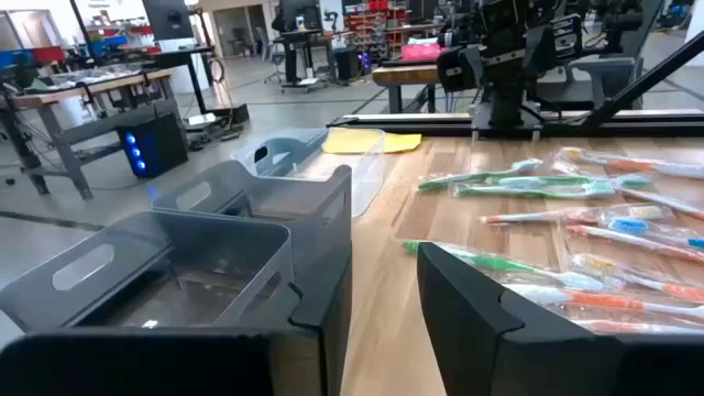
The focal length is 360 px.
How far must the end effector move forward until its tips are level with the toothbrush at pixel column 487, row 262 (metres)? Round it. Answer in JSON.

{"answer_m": 0.23}

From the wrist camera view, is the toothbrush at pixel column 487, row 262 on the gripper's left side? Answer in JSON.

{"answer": false}

